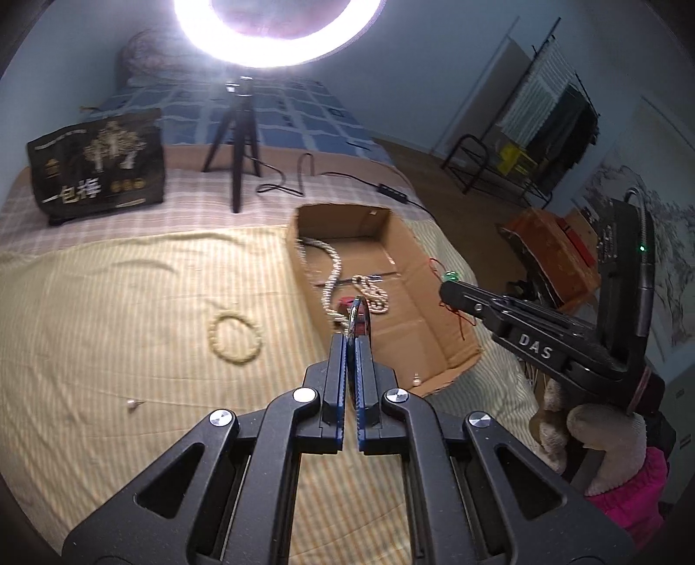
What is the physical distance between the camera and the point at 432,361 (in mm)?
327

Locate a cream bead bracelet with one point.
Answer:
(237,337)

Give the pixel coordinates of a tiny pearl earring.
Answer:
[131,405]

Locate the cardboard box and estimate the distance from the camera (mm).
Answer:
(439, 348), 344 mm

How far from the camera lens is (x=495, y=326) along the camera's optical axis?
0.443ft

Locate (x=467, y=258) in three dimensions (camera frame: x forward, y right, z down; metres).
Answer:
(1.204, 0.573, -0.075)

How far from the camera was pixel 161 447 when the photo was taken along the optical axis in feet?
0.53

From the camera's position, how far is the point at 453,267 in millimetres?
478

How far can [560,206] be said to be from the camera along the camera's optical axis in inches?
91.14

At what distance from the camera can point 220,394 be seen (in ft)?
0.71

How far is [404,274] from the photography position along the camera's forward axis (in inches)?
15.70

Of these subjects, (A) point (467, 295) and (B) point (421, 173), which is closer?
(A) point (467, 295)

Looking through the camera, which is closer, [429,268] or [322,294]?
[322,294]

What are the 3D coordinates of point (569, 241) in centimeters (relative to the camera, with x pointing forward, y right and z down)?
(133.2, 147.9, -22.1)

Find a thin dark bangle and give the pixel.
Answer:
(359, 315)

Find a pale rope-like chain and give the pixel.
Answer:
(332,270)

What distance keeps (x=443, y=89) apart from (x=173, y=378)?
2181 mm

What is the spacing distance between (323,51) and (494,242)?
1515mm

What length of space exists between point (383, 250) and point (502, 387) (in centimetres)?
29.5

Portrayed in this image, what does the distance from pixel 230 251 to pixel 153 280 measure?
10.8 cm

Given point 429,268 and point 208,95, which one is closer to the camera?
point 429,268

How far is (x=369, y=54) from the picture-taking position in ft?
4.08
